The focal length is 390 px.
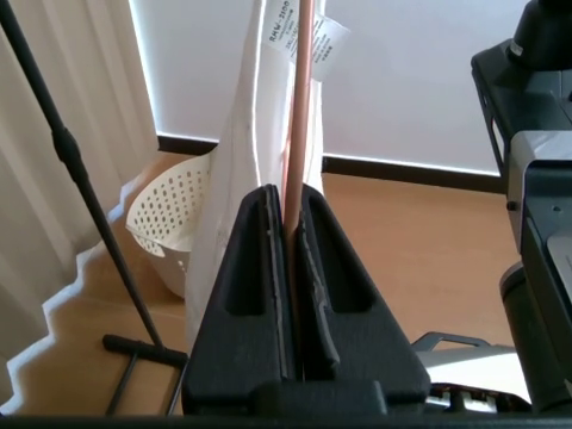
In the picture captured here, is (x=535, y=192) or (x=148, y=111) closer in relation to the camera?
(x=535, y=192)

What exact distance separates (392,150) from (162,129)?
0.960m

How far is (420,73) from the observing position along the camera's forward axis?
1264 mm

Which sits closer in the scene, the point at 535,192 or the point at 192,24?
the point at 535,192

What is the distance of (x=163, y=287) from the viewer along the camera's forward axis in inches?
49.18

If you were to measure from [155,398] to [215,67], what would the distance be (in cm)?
112.7

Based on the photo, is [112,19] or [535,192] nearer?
[535,192]

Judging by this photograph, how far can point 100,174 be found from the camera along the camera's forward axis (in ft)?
4.211

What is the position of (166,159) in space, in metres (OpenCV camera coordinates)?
(-0.541, -0.249, 1.689)

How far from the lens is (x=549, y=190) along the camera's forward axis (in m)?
0.398

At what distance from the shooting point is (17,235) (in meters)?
0.944

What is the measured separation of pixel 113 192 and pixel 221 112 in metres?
0.530

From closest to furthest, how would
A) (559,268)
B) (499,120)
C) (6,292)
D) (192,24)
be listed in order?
(559,268)
(499,120)
(6,292)
(192,24)

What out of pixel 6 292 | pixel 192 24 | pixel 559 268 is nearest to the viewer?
pixel 559 268

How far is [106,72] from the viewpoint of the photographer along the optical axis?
1206 millimetres

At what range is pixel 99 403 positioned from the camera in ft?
3.292

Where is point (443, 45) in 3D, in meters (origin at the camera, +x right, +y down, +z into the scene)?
(0.471, -0.509, 1.197)

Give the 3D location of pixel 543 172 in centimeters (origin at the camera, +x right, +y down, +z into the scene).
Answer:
(25.4, -4.2, 40.2)

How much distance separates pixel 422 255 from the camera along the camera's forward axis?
1.348 m

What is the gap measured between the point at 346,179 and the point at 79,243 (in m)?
1.029

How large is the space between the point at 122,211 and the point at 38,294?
0.466 metres

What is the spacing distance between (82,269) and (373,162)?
114.0 centimetres

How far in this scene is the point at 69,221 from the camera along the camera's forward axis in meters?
1.156
